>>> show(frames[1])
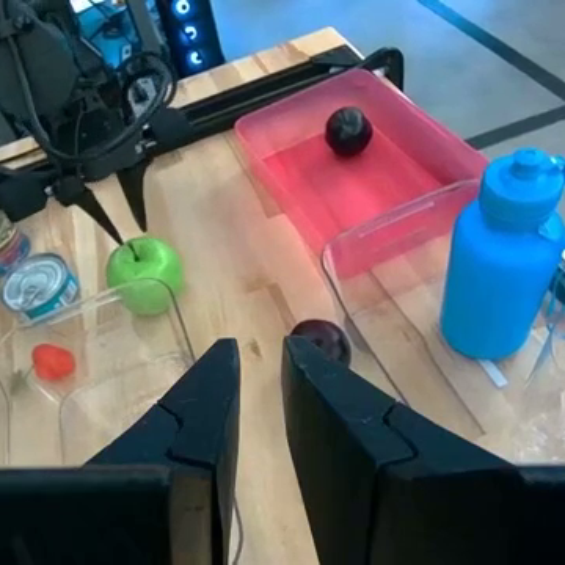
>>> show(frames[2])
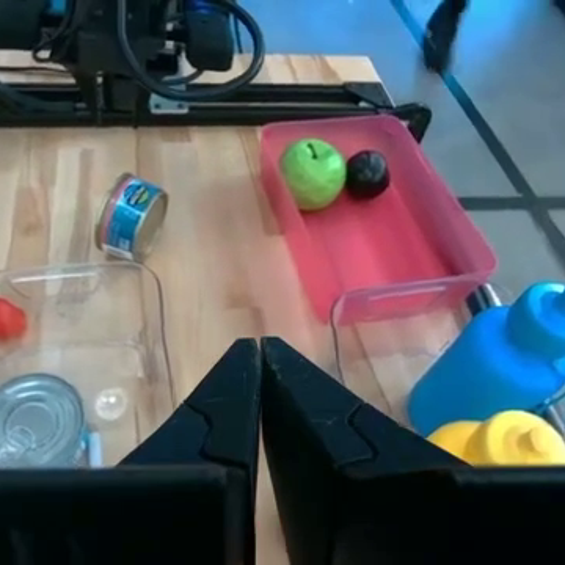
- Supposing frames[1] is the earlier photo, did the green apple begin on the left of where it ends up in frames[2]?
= yes
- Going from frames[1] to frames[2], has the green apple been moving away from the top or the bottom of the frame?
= the bottom
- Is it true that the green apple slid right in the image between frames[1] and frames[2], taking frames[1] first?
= yes
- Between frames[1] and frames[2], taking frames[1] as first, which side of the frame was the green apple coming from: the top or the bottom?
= the bottom
